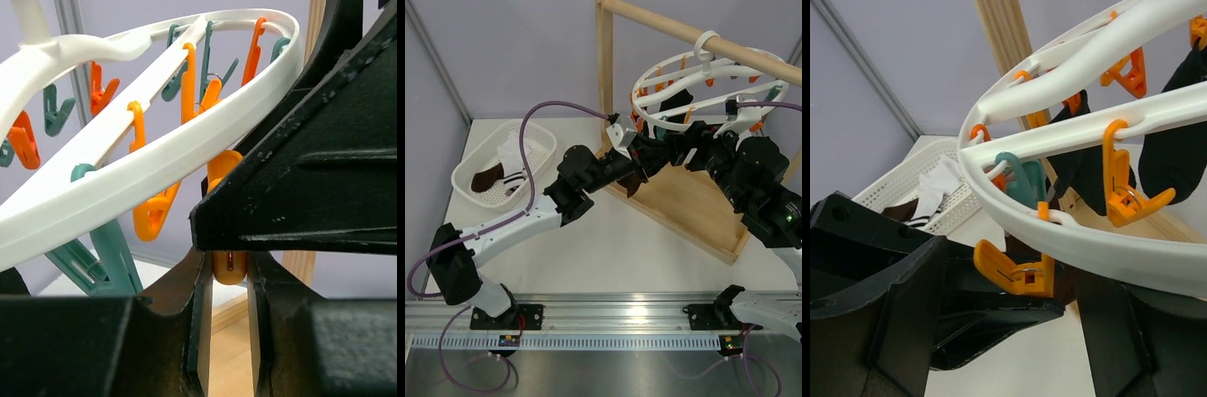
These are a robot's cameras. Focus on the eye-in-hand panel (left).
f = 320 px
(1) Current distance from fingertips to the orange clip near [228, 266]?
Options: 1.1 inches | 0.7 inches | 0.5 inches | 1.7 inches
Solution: 1.1 inches
